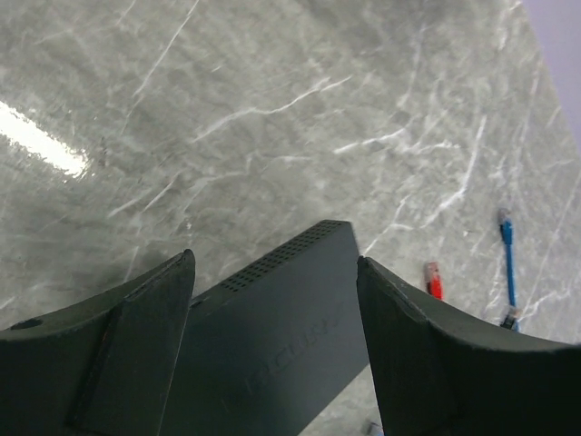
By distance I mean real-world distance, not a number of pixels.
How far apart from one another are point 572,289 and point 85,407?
72.7 centimetres

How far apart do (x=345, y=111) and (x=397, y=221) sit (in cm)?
10.1

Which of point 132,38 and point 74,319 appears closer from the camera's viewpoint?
point 74,319

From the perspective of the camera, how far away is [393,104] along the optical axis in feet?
0.932

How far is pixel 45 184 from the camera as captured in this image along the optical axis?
150mm

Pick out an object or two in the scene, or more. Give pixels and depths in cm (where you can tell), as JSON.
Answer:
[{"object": "grey marble table", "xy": [272, 90], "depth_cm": 21.5}, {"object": "blue cable", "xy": [509, 265]}, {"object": "red plug", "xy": [434, 280], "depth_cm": 31.9}, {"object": "flat matte-black rectangular box", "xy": [290, 327], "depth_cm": 19.9}]

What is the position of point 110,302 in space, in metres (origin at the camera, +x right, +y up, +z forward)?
(-0.046, -0.021, 0.091)

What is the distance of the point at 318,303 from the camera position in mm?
211

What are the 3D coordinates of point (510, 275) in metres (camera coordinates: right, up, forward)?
(0.269, -0.067, 0.427)

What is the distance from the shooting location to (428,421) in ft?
0.247

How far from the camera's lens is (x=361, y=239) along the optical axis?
0.269 meters

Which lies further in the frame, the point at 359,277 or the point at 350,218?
the point at 350,218

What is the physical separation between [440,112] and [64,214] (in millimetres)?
308

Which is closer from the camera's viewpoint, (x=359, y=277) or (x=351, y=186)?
(x=359, y=277)

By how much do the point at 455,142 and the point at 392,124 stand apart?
0.097 meters

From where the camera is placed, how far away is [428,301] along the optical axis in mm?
96

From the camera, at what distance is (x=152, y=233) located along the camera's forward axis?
17.7 cm

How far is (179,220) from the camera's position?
185 millimetres
